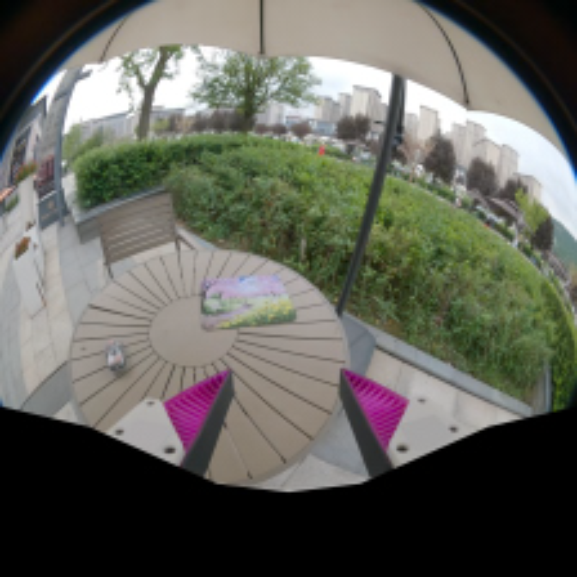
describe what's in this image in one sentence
A fisheye view from a gripper with magenta-lined fingers over a round slatted outdoor table holding a colorful printed rectangle and a small grey item, with an umbrella overhead, greenery behind and tall buildings in the distance.

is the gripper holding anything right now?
No, there's nothing between the fingers.

Can you see whether the point at pixel (114,359) or the spot at (444,274) is farther from the camera?
The spot at (444,274).

Distance, the point at pixel (130,227) to the hedge at pixel (336,207), in metres?
~1.56 m.

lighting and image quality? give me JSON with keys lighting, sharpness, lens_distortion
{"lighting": "daylight, overcast-looking sky", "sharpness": "low resolution, slightly soft", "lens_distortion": "strong fisheye"}

